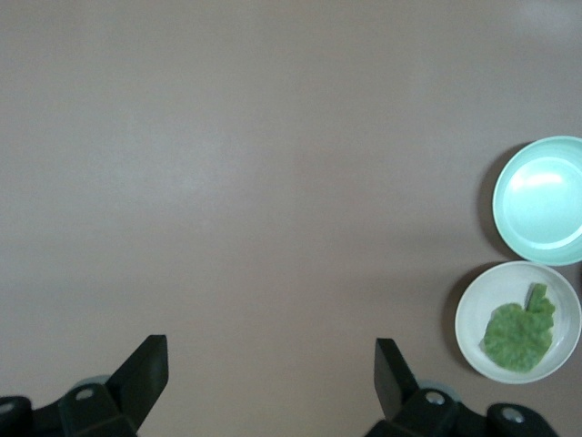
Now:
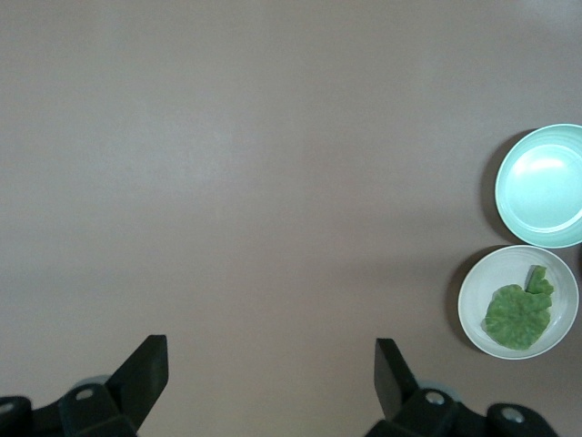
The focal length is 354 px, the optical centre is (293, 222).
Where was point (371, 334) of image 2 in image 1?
[364, 354]
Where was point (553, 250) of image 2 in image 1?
[553, 268]
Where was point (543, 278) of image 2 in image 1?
[544, 296]
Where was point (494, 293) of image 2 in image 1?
[493, 312]
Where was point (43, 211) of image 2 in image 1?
[22, 220]
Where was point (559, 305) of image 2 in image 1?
[561, 325]
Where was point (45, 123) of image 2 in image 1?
[28, 129]
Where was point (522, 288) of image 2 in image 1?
[522, 306]
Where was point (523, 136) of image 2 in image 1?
[520, 148]
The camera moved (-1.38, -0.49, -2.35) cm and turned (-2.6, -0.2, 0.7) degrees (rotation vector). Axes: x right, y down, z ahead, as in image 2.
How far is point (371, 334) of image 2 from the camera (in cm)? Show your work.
In image 1: (364, 354)
Lens distortion: small
Corrected for the turn = (364, 354) rotated by (2.6, 0.2, -0.7) degrees = (366, 335)
Parallax in x = 366 - 371 = -5 px, too small to triangulate
Depth by eye ≈ 61.9 cm
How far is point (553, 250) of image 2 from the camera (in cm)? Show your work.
In image 1: (553, 268)
Lens distortion: small
Corrected for the turn = (553, 268) rotated by (2.6, 0.2, -0.7) degrees = (554, 249)
Parallax in x = 554 - 553 = 1 px, too small to triangulate
Depth by eye ≈ 59.5 cm
